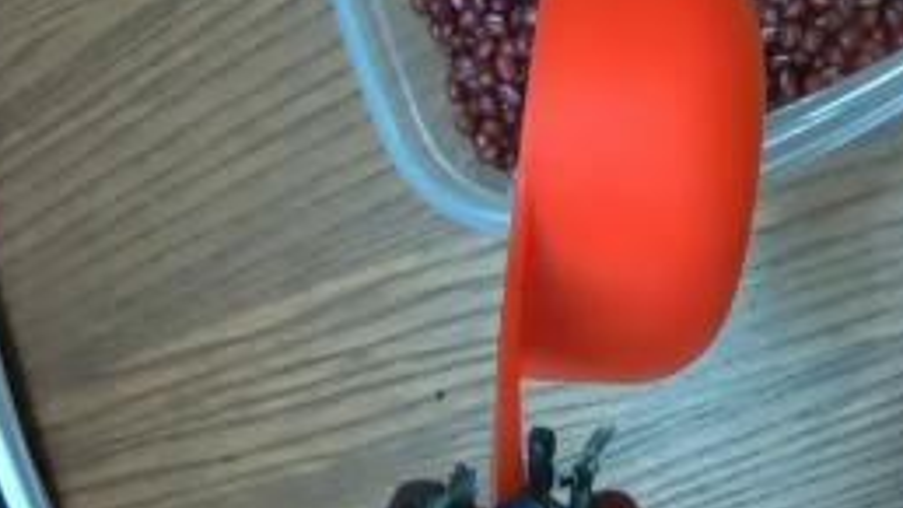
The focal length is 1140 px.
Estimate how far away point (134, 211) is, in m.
0.38
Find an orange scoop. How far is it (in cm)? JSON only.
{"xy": [645, 103], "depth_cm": 12.4}
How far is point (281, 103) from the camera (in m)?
0.37
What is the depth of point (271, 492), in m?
0.36
